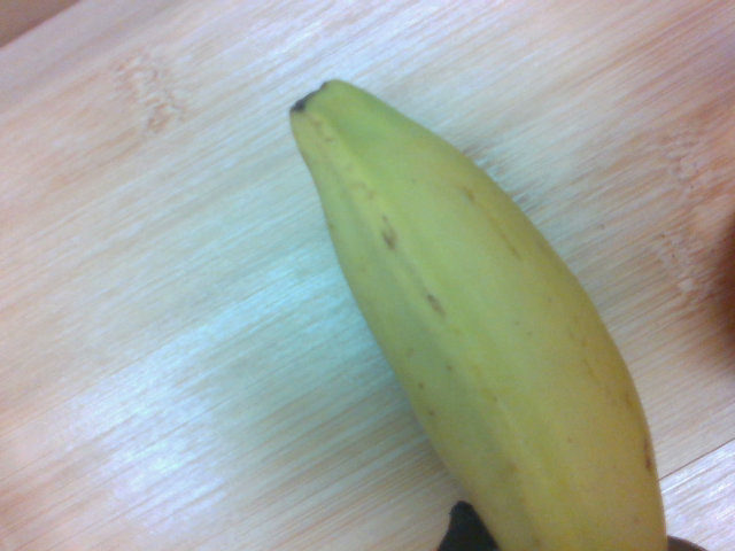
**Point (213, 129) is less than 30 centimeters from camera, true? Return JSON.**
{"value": true}

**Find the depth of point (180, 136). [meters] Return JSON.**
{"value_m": 0.139}

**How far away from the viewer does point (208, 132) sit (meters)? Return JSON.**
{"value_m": 0.138}

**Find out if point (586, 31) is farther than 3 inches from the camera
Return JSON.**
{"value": true}

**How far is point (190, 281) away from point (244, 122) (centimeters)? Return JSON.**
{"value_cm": 3.3}

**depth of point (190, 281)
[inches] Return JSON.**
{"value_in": 5.5}

